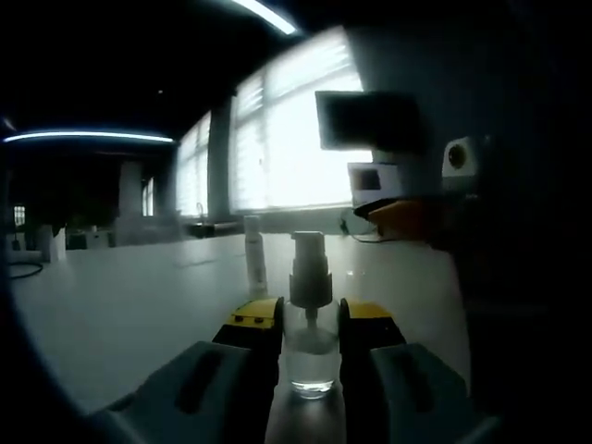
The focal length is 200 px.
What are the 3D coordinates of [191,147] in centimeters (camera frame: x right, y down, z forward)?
(-214.0, -128.9, 319.9)

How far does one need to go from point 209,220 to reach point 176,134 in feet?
7.78

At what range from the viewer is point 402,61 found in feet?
3.09

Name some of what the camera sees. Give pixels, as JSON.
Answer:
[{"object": "white table", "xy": [138, 306]}, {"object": "slim clear cover", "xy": [256, 257]}, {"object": "clear pump bottle", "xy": [311, 356]}]

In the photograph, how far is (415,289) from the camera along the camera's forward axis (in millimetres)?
238

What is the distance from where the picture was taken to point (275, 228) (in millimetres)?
1885

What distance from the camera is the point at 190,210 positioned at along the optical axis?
3.17m

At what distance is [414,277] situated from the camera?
0.914 ft

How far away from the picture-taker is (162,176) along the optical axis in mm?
4370

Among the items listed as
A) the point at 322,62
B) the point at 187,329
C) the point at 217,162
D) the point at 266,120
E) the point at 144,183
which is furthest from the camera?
the point at 144,183

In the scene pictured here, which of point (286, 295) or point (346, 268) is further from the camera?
point (346, 268)

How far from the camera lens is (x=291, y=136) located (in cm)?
173.1

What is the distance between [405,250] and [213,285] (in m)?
0.49

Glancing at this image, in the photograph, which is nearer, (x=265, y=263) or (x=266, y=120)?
(x=265, y=263)

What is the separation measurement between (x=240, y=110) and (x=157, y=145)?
288.0 centimetres

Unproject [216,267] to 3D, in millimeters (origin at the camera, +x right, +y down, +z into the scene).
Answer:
(-214, 133, 448)

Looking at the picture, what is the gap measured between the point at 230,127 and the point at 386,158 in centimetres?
210.0

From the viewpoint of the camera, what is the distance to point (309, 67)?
5.159 feet
